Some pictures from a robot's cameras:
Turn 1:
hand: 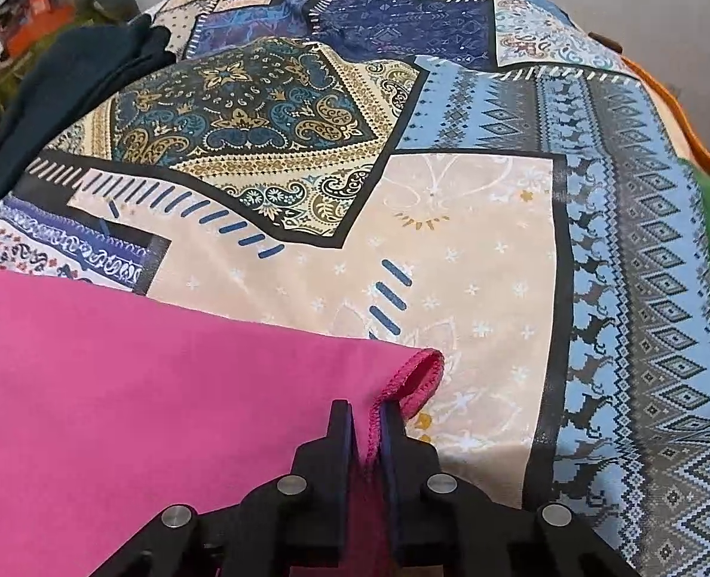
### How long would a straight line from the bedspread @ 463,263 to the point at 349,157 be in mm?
100 millimetres

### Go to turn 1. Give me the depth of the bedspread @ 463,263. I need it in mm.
141 millimetres

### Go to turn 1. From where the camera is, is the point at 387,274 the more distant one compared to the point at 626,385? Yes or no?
yes

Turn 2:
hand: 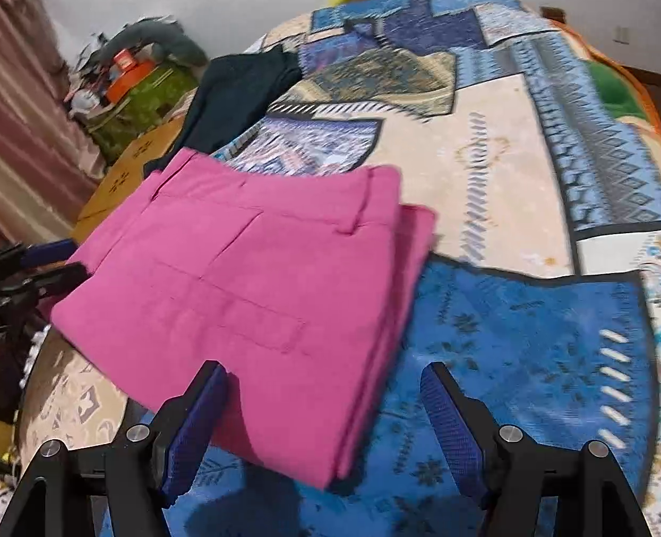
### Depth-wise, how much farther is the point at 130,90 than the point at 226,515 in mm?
1109 millimetres

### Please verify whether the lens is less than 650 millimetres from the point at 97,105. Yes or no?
no

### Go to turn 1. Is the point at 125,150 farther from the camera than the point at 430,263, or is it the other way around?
the point at 125,150

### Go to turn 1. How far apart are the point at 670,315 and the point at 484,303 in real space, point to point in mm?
83 millimetres

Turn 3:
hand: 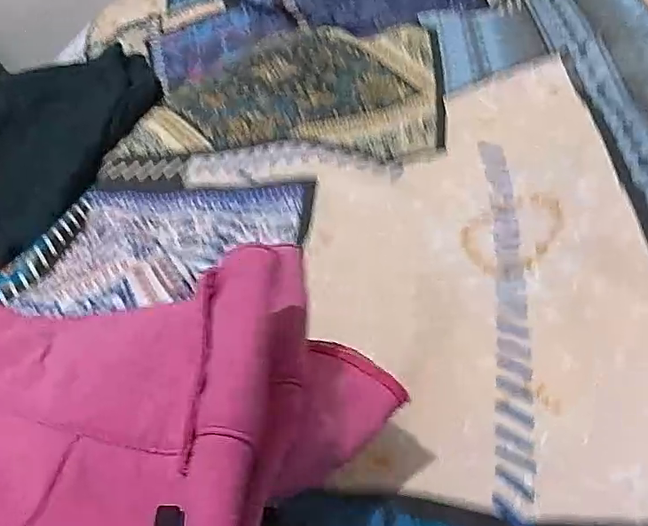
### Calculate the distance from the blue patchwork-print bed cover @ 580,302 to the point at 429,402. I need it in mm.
68 millimetres

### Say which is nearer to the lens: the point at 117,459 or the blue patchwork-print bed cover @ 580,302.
the point at 117,459

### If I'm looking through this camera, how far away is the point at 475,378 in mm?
183 millimetres

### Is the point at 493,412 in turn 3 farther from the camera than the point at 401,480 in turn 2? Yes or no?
yes

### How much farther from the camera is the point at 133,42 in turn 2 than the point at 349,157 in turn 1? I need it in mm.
958 millimetres

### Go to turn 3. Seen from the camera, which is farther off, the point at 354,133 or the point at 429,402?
the point at 354,133

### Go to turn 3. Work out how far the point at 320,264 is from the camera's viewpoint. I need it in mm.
271 millimetres

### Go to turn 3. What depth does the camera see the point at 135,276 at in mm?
283 millimetres

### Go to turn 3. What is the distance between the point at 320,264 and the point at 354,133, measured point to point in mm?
126 millimetres

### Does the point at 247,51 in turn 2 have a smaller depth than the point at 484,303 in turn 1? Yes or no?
no

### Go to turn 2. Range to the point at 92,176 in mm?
1465 millimetres

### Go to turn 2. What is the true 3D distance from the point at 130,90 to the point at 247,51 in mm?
953 millimetres

